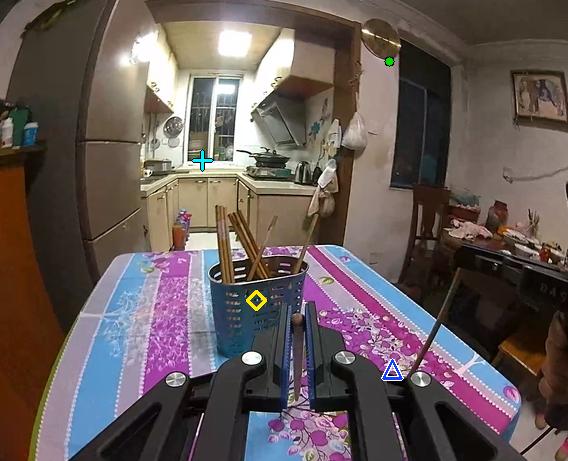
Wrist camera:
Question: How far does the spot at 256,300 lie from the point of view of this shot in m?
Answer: 0.34

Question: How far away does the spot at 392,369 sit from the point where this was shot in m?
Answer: 0.34

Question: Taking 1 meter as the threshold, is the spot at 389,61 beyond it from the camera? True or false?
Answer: True.

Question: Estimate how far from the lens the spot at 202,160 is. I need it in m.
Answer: 3.50

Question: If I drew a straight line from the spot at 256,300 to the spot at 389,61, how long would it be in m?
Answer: 1.97

